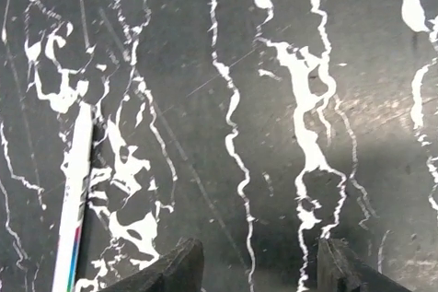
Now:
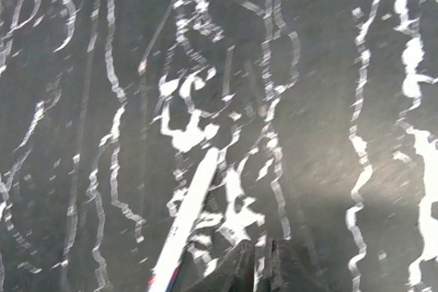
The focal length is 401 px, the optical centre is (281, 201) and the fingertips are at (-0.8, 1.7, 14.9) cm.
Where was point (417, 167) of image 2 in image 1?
[283, 80]
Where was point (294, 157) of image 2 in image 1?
[165, 95]
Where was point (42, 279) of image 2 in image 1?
out of view
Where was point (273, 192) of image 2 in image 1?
[154, 135]
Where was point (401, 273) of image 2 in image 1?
[288, 189]
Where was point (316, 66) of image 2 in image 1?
out of view
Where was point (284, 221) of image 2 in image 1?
[169, 162]
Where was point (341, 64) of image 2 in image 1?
out of view
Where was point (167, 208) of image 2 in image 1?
[62, 171]
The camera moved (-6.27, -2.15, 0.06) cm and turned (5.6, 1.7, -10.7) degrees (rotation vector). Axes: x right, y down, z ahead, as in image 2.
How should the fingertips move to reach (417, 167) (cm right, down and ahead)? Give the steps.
Same point in image 1: (283, 80)
Lens distortion: small
Corrected for the turn = (283, 80) rotated by (-5.6, -1.7, 10.7) degrees = (290, 123)
Disparity in x = 290 - 417 = -127 px
Pixels from centre = 290 - 281 = 9 px
Depth = (focal length * move right - pixels from centre * move ahead) / disparity = (401 * (-6.27) - 9 * 0.06) / (-127) = (-2514.27 - 0.54) / (-127) = -2514.81 / (-127) = 19.8 cm
Right of the camera = (x - centre x) * depth / focal length = (417 - 281) * 19.8 / 401 = 6.7 cm
Down from the camera = (y - centre y) * depth / focal length = (167 - 201) * 19.8 / 401 = -1.7 cm
Offset = (right, down, depth) - fingertips = (6.7, -1.7, 19.8) - (-0.8, 1.7, 14.9) = (7.5, -3.4, 4.9) cm
If I closed now, would that point be between the fingertips? no
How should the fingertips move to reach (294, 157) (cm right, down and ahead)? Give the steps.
Same point in image 1: (165, 95)
Lens distortion: small
Corrected for the turn = (165, 95) rotated by (-5.6, -1.7, 10.7) degrees = (173, 115)
Disparity in x = 173 - 294 = -121 px
Pixels from centre = 173 - 281 = -108 px
Depth = (focal length * move right - pixels from centre * move ahead) / disparity = (401 * (-6.27) - (-108) * 0.06) / (-121) = (-2514.27 - (-6.48)) / (-121) = -2507.79 / (-121) = 20.7 cm
Right of the camera = (x - centre x) * depth / focal length = (294 - 281) * 20.7 / 401 = 0.7 cm
Down from the camera = (y - centre y) * depth / focal length = (157 - 201) * 20.7 / 401 = -2.3 cm
Offset = (right, down, depth) - fingertips = (0.7, -2.3, 20.7) - (-0.8, 1.7, 14.9) = (1.5, -4.0, 5.8) cm
If I closed now, would that point be between the fingertips? no
